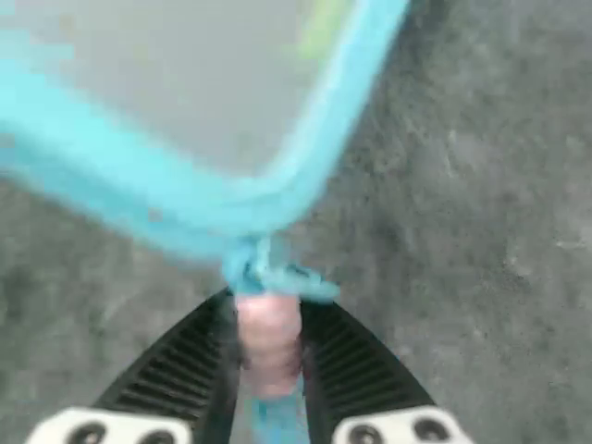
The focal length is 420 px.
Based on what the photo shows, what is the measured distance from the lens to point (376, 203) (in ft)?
0.586

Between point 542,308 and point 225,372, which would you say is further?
point 542,308

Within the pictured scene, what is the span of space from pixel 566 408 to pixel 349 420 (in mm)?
163

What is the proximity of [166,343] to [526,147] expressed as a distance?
0.531 feet

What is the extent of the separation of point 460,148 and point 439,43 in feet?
0.144

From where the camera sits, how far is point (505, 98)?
176 millimetres

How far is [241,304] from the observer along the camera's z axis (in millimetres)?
105

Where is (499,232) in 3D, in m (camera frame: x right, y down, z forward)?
(0.085, 0.004, 0.181)

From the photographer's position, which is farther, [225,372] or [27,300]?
[27,300]

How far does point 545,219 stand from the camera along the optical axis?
182 millimetres

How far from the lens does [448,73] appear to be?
0.572 ft

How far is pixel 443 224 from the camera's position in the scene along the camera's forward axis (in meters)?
0.180

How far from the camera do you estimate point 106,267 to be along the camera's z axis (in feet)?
0.574

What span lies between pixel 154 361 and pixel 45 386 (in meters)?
0.124

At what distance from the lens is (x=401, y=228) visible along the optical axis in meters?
0.180

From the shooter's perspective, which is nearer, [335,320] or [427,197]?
[335,320]

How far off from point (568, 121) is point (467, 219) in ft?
0.196

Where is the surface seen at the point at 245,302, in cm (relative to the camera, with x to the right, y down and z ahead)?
(-1.5, 2.0, 10.4)

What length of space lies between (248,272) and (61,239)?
113 millimetres

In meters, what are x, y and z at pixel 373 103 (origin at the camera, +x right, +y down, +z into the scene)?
(0.029, -0.050, 0.174)

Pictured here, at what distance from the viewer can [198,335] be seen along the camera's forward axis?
0.338 feet
